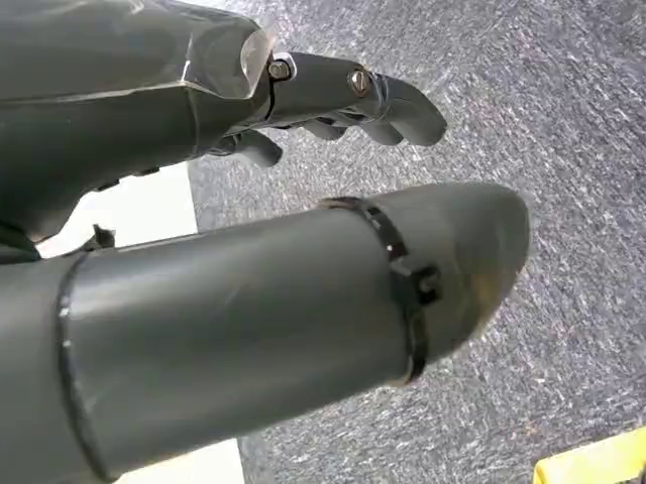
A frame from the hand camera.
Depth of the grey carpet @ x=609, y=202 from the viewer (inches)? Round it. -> Roughly 19 in.
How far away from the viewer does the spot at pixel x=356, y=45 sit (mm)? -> 837 mm, roughly.
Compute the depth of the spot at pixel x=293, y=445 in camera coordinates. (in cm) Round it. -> I'd say 89 cm.
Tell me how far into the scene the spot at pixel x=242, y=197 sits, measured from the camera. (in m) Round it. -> 1.13 m, roughly.
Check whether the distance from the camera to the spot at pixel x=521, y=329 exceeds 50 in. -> no
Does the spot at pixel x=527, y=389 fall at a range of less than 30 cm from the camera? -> no
